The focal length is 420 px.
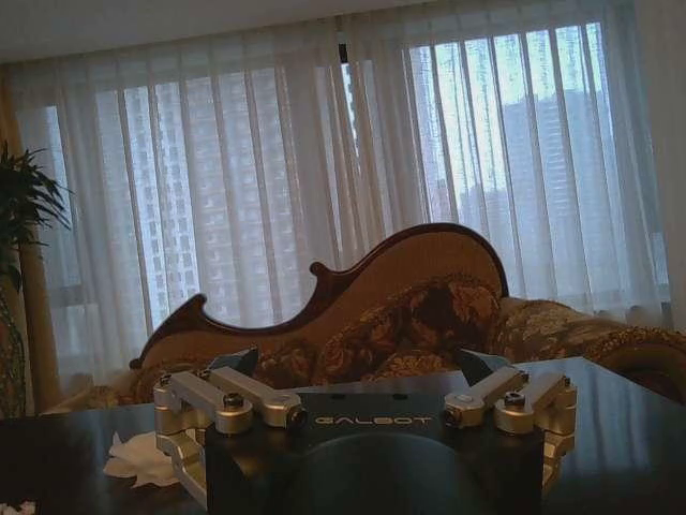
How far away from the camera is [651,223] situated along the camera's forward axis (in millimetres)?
2366

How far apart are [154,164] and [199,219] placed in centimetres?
41.7

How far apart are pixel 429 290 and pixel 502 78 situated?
1.554 metres

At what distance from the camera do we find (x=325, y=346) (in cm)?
158.3

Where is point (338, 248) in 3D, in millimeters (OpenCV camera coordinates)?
(-4, -64, 2416)

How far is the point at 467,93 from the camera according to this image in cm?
240.7

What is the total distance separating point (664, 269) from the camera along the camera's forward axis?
92.75 inches

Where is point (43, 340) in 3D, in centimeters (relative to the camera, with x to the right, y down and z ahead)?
(-168.7, 46.4, 236.3)

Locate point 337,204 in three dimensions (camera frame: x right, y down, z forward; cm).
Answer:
(-1.1, -31.8, 242.3)

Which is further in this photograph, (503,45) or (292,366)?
(503,45)

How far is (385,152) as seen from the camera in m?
2.441

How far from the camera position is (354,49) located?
2431mm

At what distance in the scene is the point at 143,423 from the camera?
550 mm

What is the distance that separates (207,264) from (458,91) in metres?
1.761

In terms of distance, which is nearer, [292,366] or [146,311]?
[292,366]

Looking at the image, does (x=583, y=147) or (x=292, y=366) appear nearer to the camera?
(x=292, y=366)

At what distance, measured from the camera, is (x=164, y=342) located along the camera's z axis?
5.933 feet

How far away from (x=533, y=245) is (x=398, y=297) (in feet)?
3.976

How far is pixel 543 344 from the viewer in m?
1.125

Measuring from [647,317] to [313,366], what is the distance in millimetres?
1998

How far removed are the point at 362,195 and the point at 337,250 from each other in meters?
0.346
